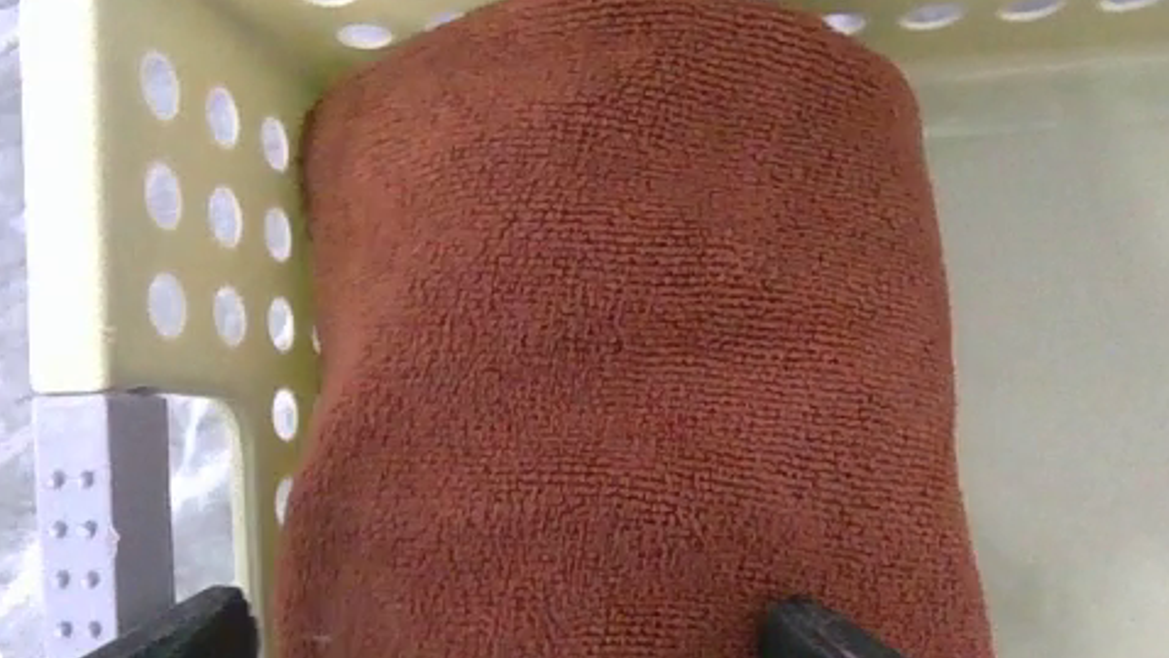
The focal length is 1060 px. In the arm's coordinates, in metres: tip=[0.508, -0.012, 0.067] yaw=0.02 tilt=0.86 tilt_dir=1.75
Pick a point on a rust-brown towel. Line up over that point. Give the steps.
Rust-brown towel: pixel (629, 468)
Going straight down, the gripper lands at: (506, 620)
Error right in the picture ≈ 0.017 m
Error up in the picture ≈ 0.021 m
Picture right, in the arm's axes = (cos(yaw), sin(yaw)) = (cos(0.02), sin(0.02)) = (1.000, 0.020)
Picture up, in the arm's axes = (-sin(yaw), cos(yaw)) = (-0.020, 1.000)
Move = error right × picture right + error up × picture up = 0.017 × (1.000, 0.020) + 0.021 × (-0.020, 1.000) = (0.017, 0.021) m
Target = tip + move = (0.508, -0.012) + (0.017, 0.021) = (0.525, 0.009) m
Length of the move = √(0.017² + 0.021²) = 0.027 m
Lined up before moving (within 0.02 m)? 0.027 ≥ 0.02, so no
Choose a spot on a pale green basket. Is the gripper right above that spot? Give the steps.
Pale green basket: pixel (77, 199)
Going straight down, the gripper lands at: (506, 620)
Error right in the picture ≈ -0.047 m
Error up in the picture ≈ 0.054 m
Picture right, in the arm's axes = (cos(yaw), sin(yaw)) = (cos(0.02), sin(0.02)) = (1.000, 0.020)
Picture up, in the arm's axes = (-sin(yaw), cos(yaw)) = (-0.020, 1.000)
Move = error right × picture right + error up × picture up = -0.047 × (1.000, 0.020) + 0.054 × (-0.020, 1.000) = (-0.048, 0.053) m
Target = tip + move = (0.508, -0.012) + (-0.048, 0.053) = (0.460, 0.041) m
Length of the move = √((-0.048)² + 0.053²) = 0.072 m
Lined up (within 0.02 m)? 0.072 ≥ 0.02, so no
